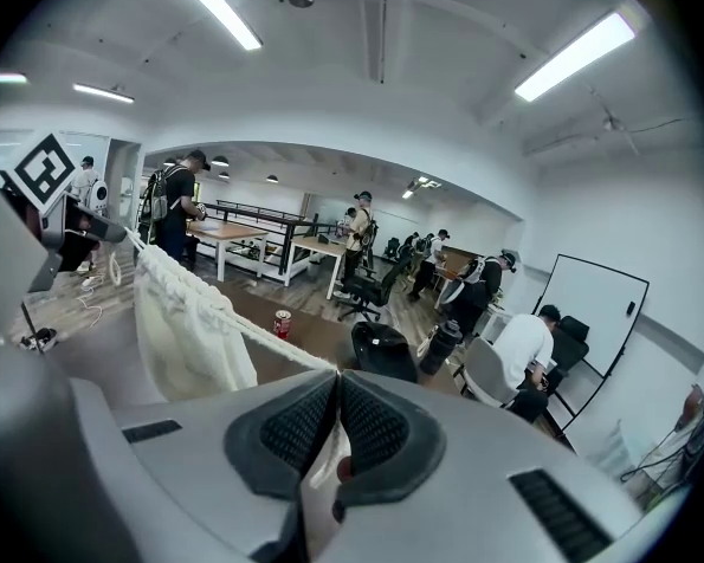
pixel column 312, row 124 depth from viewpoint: 2.00 m
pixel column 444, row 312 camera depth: 3.56 m
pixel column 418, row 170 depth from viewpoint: 2.12 m
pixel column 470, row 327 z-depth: 2.33 m
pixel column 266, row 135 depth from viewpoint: 2.06 m
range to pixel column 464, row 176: 2.05 m
